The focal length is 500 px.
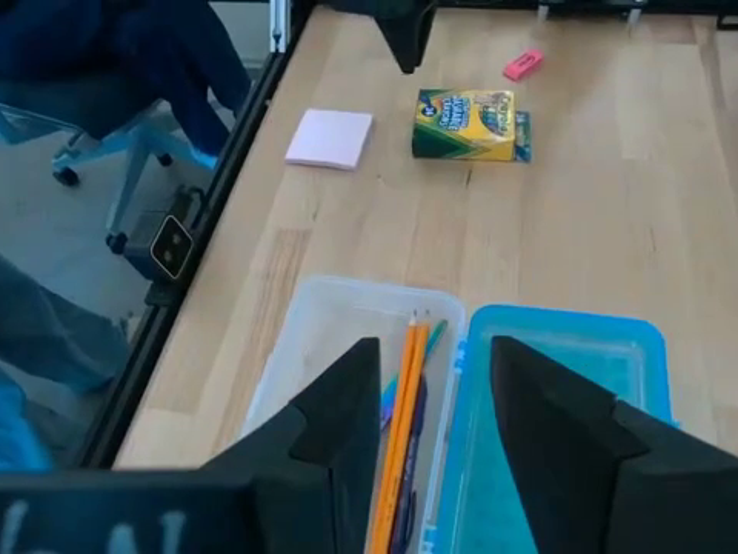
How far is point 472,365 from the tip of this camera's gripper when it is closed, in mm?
271

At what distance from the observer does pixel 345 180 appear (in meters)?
0.49

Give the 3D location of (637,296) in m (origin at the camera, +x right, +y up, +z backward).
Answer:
(0.221, -0.016, -0.397)

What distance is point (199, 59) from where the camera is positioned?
44.98 inches

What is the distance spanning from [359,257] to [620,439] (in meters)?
0.38

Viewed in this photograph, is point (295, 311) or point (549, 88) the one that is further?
point (549, 88)

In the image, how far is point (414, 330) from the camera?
0.38 meters

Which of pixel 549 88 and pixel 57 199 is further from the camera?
pixel 57 199

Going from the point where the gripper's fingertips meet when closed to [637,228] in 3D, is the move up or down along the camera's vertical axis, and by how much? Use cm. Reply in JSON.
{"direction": "up", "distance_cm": 6.1}

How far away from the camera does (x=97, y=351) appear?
44.15 inches

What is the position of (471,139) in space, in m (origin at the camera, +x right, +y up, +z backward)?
(0.100, 0.134, -0.479)

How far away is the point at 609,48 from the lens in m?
0.57

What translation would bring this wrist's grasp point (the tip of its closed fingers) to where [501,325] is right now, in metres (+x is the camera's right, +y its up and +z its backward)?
(0.088, -0.019, -0.273)

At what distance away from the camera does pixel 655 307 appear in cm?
39.2

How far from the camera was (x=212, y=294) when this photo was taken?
1.432 ft

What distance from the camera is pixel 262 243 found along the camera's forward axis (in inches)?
18.09

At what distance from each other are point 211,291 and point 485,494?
0.903ft

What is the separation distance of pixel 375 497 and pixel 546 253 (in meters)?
0.24

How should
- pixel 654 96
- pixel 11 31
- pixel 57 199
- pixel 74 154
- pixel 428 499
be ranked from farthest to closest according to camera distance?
pixel 57 199 > pixel 74 154 > pixel 11 31 > pixel 654 96 > pixel 428 499

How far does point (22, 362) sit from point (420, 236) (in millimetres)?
912

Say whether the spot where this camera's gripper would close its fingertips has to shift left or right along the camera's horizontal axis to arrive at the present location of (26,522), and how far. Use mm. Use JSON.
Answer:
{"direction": "left", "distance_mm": 39}

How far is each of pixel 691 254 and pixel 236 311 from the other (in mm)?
393

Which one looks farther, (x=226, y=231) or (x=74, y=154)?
(x=74, y=154)

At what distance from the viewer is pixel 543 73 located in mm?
552

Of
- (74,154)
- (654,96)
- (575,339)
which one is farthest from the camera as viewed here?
(74,154)

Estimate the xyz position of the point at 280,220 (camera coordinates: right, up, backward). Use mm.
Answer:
(-82, 53, -471)

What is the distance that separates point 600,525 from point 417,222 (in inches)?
15.74
